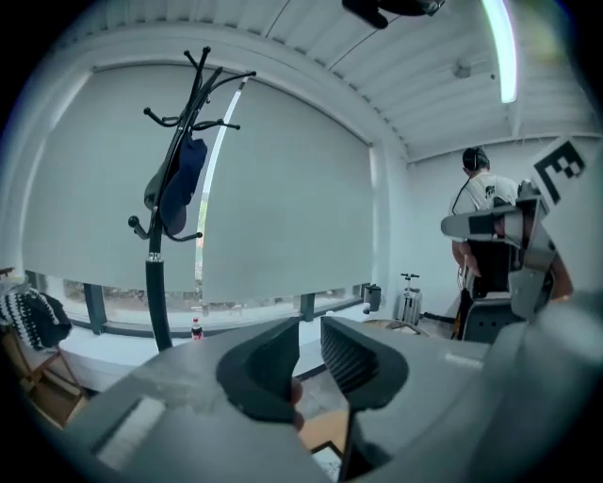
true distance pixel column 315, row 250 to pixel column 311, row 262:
106 millimetres
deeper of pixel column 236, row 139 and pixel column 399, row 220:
pixel column 399, row 220
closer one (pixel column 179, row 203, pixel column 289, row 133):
pixel column 179, row 203
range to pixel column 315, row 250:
1162 millimetres
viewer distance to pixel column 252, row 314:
1034 millimetres
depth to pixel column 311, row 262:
1139 millimetres
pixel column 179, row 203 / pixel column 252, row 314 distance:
1006 millimetres
